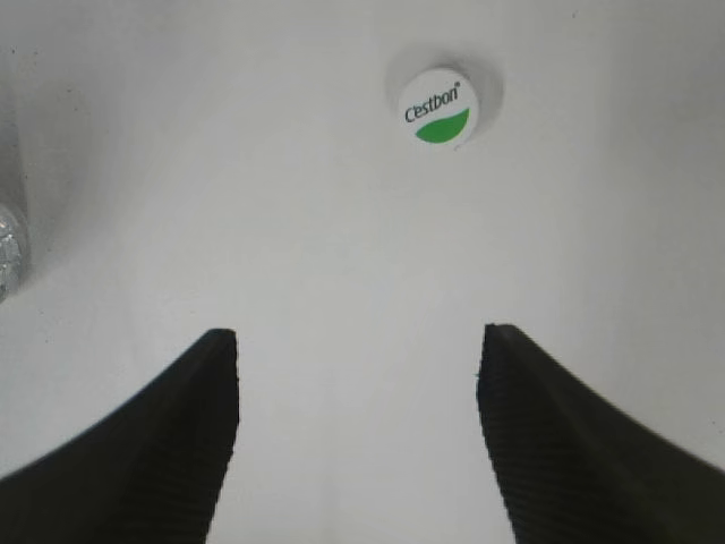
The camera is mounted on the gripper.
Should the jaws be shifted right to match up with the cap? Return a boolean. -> True
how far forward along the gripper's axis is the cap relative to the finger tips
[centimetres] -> 10.9
